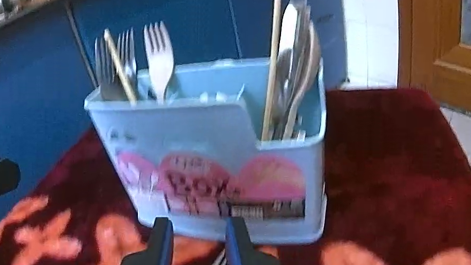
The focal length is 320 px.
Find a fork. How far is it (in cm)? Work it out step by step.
Pixel: (156, 37)
Endpoints: (155, 23), (165, 93)
Size in the image = sqrt((165 - 155)^2 + (93 - 23)^2) = 71 px
Actual size ≈ 6.5 cm
Depth = focal length * actual size / size in the image = 320 * 6.5 / 71 = 29.3 cm
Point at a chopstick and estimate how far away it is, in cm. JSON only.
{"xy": [270, 91], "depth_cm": 25.0}
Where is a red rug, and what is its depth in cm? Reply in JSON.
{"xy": [413, 234], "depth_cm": 23.6}
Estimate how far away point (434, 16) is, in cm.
105.9
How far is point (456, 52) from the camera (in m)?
1.060
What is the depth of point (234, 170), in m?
0.243
